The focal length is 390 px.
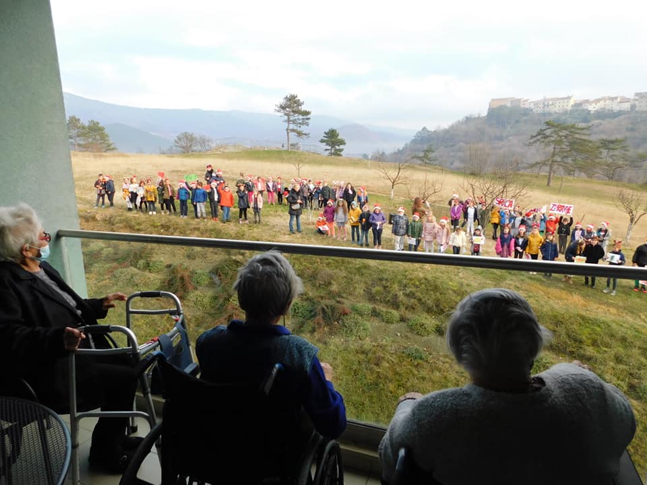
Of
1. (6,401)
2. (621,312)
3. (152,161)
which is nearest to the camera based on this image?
(6,401)

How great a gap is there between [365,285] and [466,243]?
54.5 ft

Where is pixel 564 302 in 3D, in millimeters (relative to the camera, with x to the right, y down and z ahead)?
(1294, 320, 2096)

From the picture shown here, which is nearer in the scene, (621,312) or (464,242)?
(621,312)

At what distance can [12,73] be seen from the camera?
2061mm

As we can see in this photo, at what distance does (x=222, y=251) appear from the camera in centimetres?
216

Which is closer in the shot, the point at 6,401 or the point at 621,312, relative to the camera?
the point at 6,401

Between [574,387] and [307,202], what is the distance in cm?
1880

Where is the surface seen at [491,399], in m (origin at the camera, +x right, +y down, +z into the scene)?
(0.26, 0.24, 0.60)

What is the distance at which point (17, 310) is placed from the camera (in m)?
1.18

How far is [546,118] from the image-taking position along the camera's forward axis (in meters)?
24.8

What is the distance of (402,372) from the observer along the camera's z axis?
1882 mm

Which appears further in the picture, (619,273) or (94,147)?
(94,147)

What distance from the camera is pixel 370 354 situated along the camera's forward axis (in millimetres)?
1945

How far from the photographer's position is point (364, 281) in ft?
7.29

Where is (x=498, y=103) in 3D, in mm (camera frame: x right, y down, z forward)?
(12448, -9906, 27781)

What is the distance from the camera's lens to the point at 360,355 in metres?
1.95

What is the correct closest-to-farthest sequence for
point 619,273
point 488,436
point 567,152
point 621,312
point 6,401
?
point 488,436 → point 6,401 → point 619,273 → point 621,312 → point 567,152

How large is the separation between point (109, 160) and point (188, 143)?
655 cm

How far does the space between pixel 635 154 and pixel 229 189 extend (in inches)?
847

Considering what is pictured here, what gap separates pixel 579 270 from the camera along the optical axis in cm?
121

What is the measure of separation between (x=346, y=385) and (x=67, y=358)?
1128 mm

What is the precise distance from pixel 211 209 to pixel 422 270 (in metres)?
20.2
